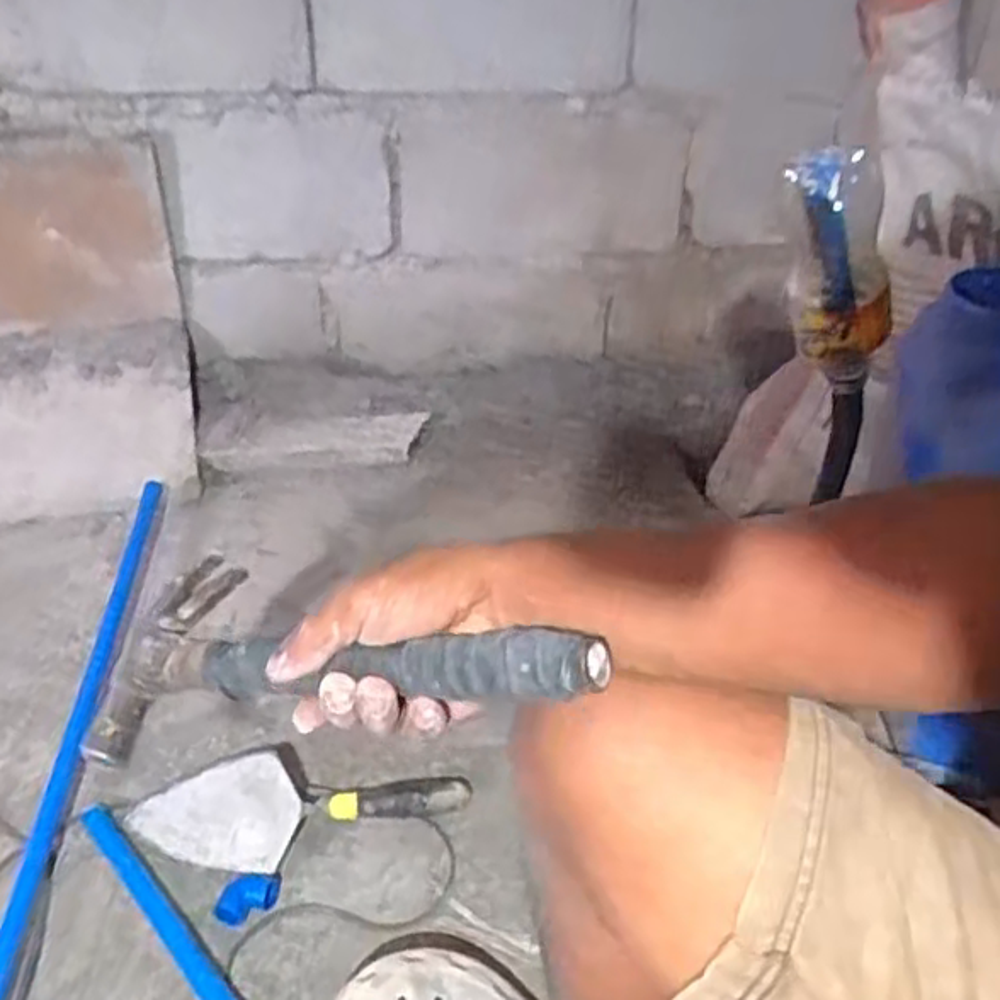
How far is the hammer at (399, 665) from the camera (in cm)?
48.4
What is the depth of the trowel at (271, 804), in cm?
85.8
